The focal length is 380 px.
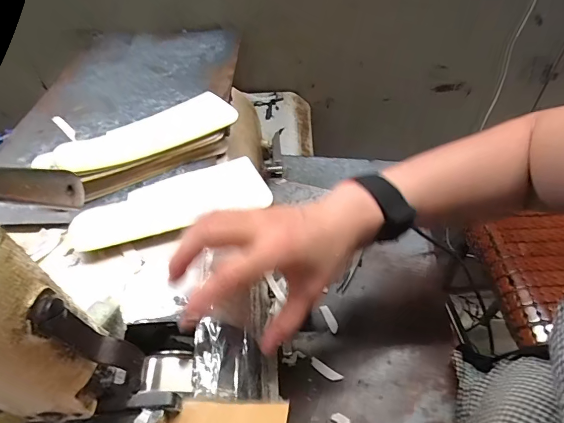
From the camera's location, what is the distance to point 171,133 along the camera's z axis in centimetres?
38.3

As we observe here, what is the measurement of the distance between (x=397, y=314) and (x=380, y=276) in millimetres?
47

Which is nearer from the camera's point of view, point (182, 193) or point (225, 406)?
point (225, 406)

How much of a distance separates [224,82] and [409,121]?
46.0 centimetres

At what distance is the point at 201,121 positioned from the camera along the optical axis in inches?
15.40

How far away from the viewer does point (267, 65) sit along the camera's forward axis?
2.439 ft

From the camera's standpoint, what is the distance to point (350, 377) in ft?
1.26

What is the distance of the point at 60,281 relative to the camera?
314mm

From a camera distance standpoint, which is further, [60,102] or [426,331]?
[60,102]

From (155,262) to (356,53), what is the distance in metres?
0.53

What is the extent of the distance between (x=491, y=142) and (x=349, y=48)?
1.318ft

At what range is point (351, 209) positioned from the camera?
29.4cm

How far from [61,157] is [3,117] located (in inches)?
20.50

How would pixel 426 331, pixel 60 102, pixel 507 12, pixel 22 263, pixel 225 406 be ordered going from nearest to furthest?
pixel 22 263, pixel 225 406, pixel 426 331, pixel 60 102, pixel 507 12

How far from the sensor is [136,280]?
311 mm

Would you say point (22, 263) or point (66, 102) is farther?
point (66, 102)

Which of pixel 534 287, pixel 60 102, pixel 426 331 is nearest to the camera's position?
pixel 426 331

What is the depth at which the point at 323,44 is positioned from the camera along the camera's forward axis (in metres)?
0.66

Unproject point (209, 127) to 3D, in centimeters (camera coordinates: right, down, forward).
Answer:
(-7.2, -8.5, 38.2)

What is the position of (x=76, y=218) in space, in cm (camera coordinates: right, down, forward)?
(-18.7, 0.7, 34.7)

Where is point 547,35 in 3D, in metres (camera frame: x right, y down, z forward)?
(0.449, -0.298, 0.642)

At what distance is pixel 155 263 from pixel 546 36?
2.382ft

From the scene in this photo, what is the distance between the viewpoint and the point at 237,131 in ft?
1.45
